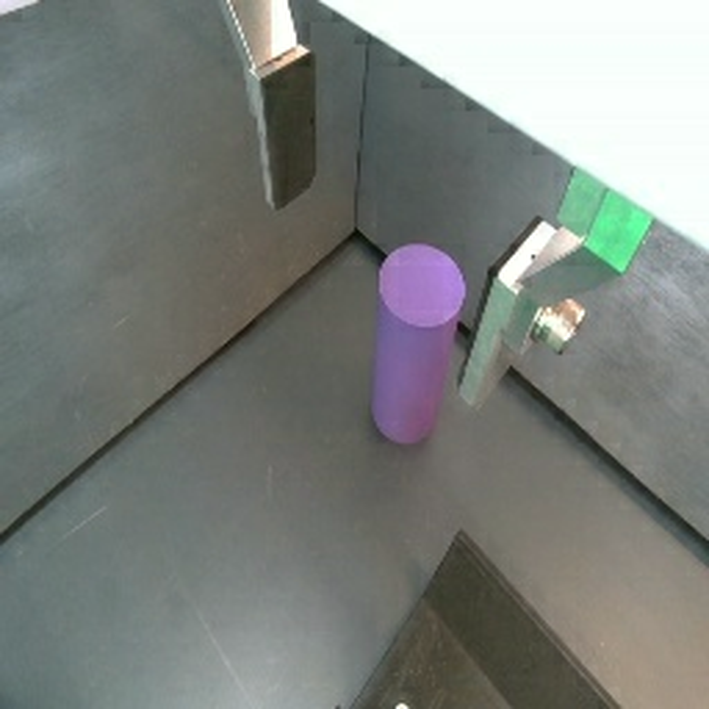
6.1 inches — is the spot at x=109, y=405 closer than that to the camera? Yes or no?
No
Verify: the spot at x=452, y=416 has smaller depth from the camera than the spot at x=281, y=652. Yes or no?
No
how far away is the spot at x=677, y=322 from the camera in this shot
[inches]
11.2 inches
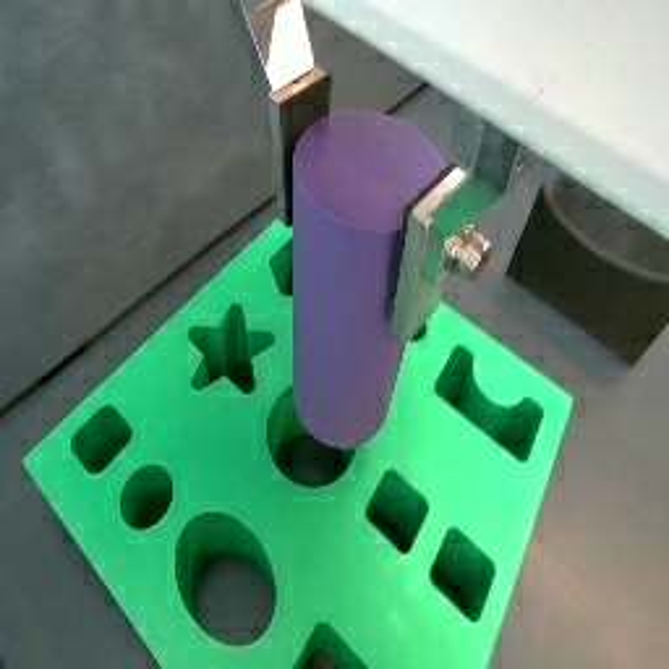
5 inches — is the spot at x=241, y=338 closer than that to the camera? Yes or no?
No
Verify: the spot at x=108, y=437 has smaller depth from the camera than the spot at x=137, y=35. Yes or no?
Yes
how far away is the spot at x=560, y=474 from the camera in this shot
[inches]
11.3 inches
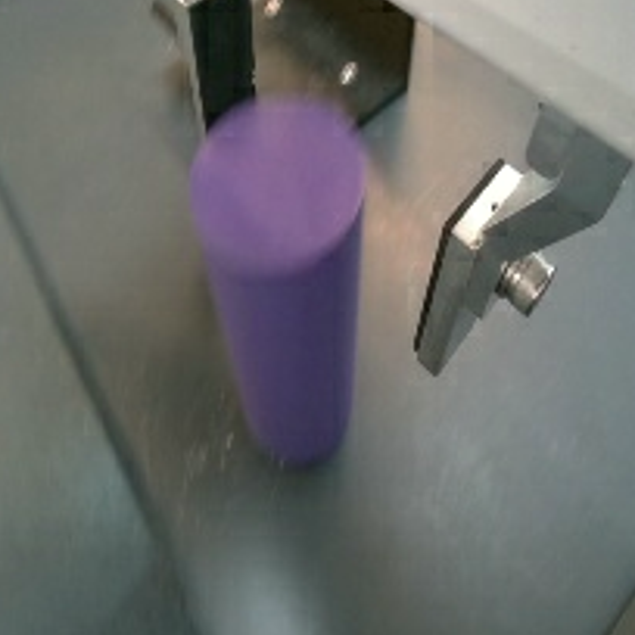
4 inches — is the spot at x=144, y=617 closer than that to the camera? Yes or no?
No
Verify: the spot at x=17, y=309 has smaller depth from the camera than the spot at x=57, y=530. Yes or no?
No
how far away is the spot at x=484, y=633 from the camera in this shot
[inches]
7.0 inches
